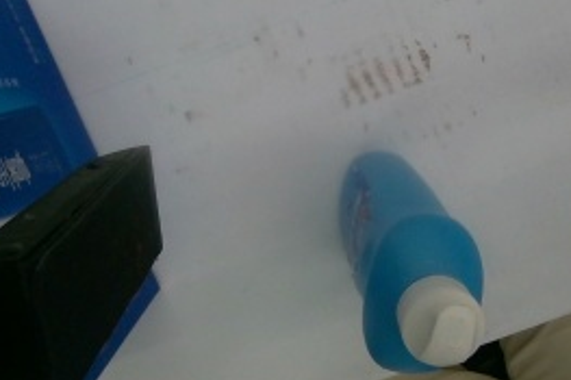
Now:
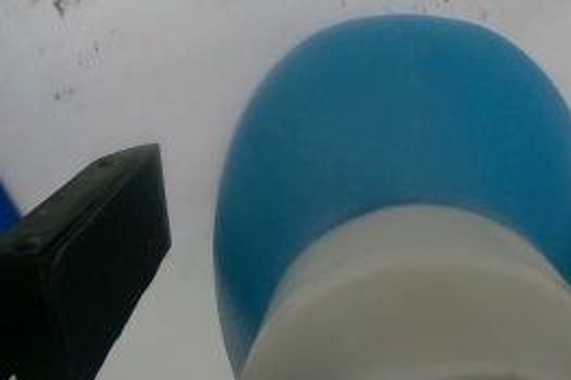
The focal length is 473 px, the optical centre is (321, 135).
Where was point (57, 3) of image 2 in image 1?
[187, 114]
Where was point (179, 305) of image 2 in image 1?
[237, 311]
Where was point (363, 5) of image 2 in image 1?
[376, 135]
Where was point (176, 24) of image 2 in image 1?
[262, 135]
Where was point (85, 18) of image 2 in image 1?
[204, 125]
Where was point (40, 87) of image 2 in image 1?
[166, 164]
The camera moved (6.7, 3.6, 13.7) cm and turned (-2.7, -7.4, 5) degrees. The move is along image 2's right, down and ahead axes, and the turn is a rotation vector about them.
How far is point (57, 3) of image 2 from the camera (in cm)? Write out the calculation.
In image 1: (187, 114)
Lens distortion: small
Corrected for the turn = (187, 114) rotated by (2.7, 7.4, -5) degrees = (248, 101)
Parallax in x = 248 − 57 = 191 px
Pixels from centre = 248 − 321 = -73 px
Depth = (focal length × move right − pixels from centre × move ahead) / parallax = (473 × 6.7 − (-73) × 13.7) / 191 = (3169.1 − (-1000.1)) / 191 = 4169.2 / 191 = 21.8 cm
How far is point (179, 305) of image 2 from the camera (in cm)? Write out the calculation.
In image 1: (237, 311)
Lens distortion: small
Corrected for the turn = (237, 311) rotated by (2.7, 7.4, -5) degrees = (314, 288)
Parallax in x = 314 − 179 = 135 px
Pixels from centre = 314 − 321 = -7 px
Depth = (focal length × move right − pixels from centre × move ahead) / parallax = (473 × 6.7 − (-7) × 13.7) / 135 = (3169.1 − (-95.9)) / 135 = 3265 / 135 = 24.2 cm
